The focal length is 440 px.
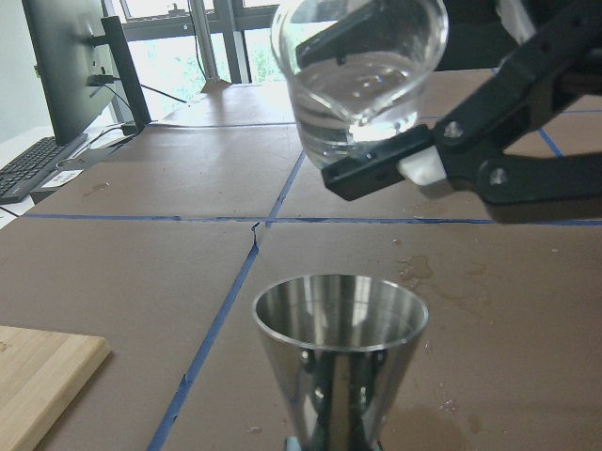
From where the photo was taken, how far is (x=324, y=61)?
0.143 meters

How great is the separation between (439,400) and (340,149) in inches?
9.54

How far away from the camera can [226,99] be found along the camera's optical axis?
116.4 cm

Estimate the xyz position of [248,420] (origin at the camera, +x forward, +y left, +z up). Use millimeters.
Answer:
(322, 39, -142)

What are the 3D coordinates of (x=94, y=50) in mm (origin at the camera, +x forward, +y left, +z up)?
(1012, 480, 413)

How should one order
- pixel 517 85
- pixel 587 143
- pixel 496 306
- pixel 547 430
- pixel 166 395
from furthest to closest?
pixel 587 143
pixel 496 306
pixel 166 395
pixel 547 430
pixel 517 85

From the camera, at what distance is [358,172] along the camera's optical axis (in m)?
0.149

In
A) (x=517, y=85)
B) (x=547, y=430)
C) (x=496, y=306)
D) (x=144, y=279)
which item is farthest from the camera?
(x=144, y=279)

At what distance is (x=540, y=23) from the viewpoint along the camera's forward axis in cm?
12.5

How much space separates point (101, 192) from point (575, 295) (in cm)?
67.0

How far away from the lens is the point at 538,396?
1.023 ft

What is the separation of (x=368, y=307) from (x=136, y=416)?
0.222 m

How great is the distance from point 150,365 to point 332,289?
23.1cm

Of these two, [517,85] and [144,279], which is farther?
[144,279]

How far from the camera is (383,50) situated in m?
0.139

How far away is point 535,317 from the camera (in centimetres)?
37.9

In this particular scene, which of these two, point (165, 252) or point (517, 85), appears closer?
point (517, 85)

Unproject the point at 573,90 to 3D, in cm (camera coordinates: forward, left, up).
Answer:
(13.0, -8.1, 4.1)

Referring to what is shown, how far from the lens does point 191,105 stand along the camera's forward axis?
1.142m

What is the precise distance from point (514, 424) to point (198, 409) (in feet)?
0.744

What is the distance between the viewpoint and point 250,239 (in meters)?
0.540

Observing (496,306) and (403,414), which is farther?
(496,306)
